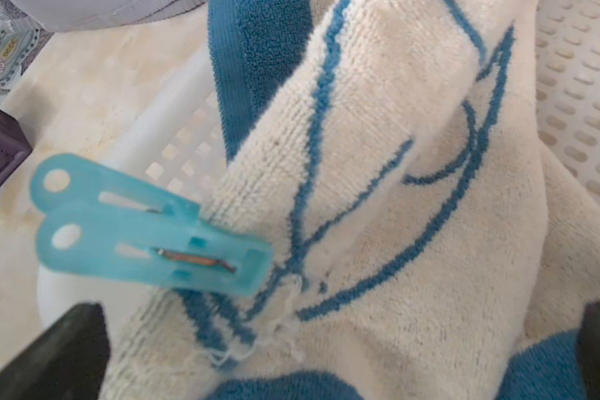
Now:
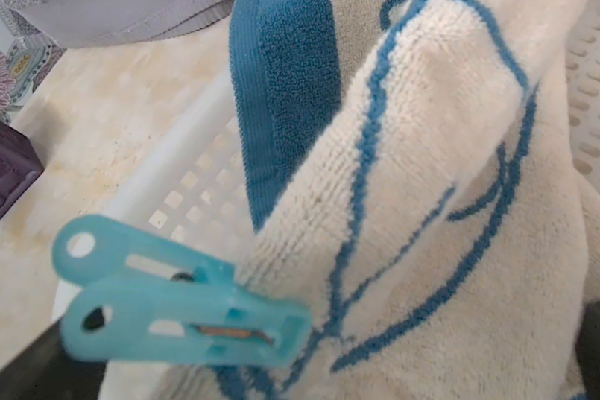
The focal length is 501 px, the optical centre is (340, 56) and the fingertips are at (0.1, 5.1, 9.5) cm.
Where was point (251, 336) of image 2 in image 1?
[214, 264]
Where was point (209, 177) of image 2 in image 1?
[190, 150]
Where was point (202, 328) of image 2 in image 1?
[166, 253]
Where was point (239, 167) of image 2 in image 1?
[219, 141]
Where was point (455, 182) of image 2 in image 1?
[412, 135]
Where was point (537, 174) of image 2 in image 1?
[504, 142]
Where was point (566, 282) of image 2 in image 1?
[526, 242]
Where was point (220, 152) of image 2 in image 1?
[200, 126]
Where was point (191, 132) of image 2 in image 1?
[171, 105]
